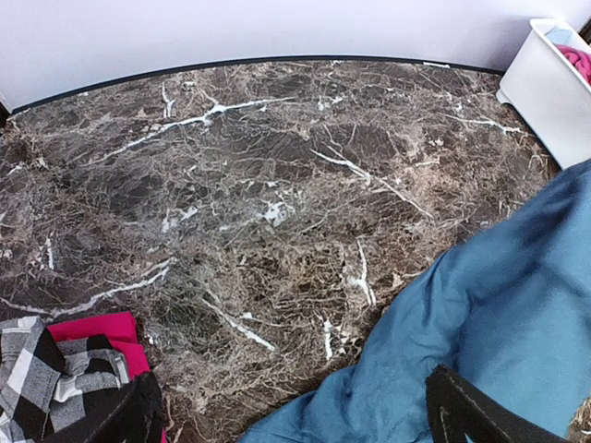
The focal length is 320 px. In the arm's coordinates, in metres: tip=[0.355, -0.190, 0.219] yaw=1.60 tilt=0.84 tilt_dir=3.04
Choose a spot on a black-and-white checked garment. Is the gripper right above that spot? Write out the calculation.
Black-and-white checked garment: pixel (54, 382)
Spot straight below the gripper: (262, 366)
Gap right in the picture ~ -0.167 m
Gap up in the picture ~ -0.027 m
Picture right, in the arm's axes = (cos(yaw), sin(yaw)) = (cos(1.60), sin(1.60)) = (-0.029, 1.000)
Picture up, in the arm's axes = (-sin(yaw), cos(yaw)) = (-1.000, -0.029)
Move = gap right * picture right + gap up * picture up = -0.167 * (-0.029, 1.000) + (-0.027) * (-1.000, -0.029) = (0.032, -0.166) m
New position = tip + move = (0.355, -0.190) + (0.032, -0.166) = (0.387, -0.356) m
Distance to move = sqrt(0.032**2 + (-0.166)**2) = 0.169 m
Lined up (within 0.02 m)? 0.169 >= 0.02, so no
